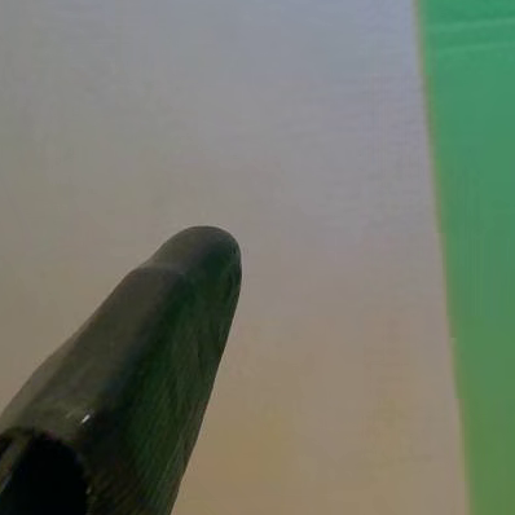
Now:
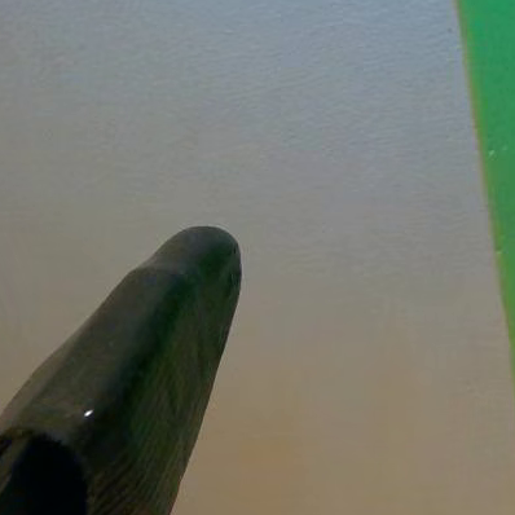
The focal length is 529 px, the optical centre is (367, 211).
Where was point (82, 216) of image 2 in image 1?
[66, 259]
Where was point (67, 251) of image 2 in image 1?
[47, 291]
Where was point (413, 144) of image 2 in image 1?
[386, 217]
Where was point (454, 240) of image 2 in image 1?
[419, 307]
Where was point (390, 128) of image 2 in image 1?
[365, 201]
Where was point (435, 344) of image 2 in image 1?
[396, 405]
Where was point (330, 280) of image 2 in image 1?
[300, 336]
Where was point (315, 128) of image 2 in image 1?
[296, 196]
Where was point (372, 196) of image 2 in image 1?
[345, 261]
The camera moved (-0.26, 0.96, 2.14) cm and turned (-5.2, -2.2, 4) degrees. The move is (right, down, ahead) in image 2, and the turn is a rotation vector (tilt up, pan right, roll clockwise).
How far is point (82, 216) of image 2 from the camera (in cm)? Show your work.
In image 1: (66, 259)
Lens distortion: small
Corrected for the turn = (66, 259) rotated by (5.2, 2.2, -4) degrees = (96, 230)
Parallax in x = 96 − 82 = 14 px
Pixels from centre = 96 − 367 = -271 px
Depth = (focal length × move right − pixels from centre × move ahead) ÷ parallax = (529 × (-0.26) − (-271) × 2.14) ÷ 14 = (-137.54 − (-579.94)) ÷ 14 = 442.4 ÷ 14 = 31.6 cm
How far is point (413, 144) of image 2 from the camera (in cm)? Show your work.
In image 1: (386, 217)
Lens distortion: small
Corrected for the turn = (386, 217) rotated by (5.2, 2.2, -4) degrees = (405, 167)
Parallax in y = 167 − 144 = 23 px
Pixels from centre = 167 − 211 = -44 px
Depth = (focal length × move down − pixels from centre × move ahead) ÷ parallax = (529 × 0.96 − (-44) × 2.14) ÷ 23 = (507.84 − (-94.16)) ÷ 23 = 602 ÷ 23 = 26.2 cm
